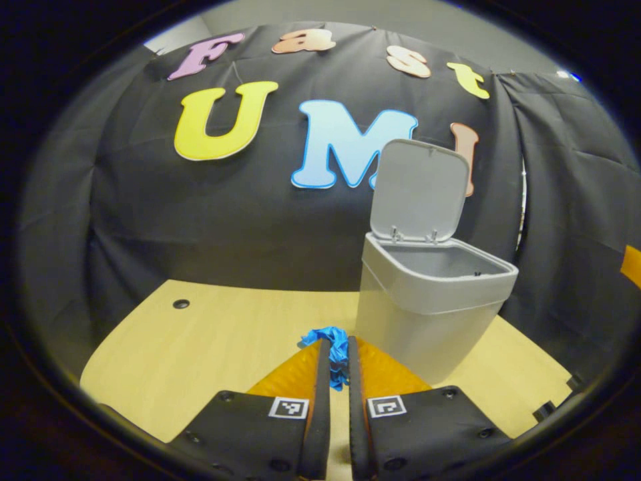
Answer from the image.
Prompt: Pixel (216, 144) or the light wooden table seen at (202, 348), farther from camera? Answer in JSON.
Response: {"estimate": "pixel (216, 144)"}

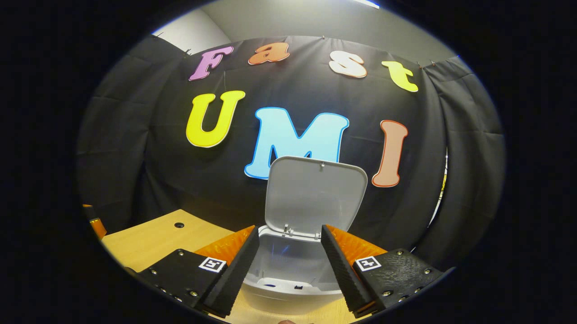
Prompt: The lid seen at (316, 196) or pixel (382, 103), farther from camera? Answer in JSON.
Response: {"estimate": "pixel (382, 103)"}

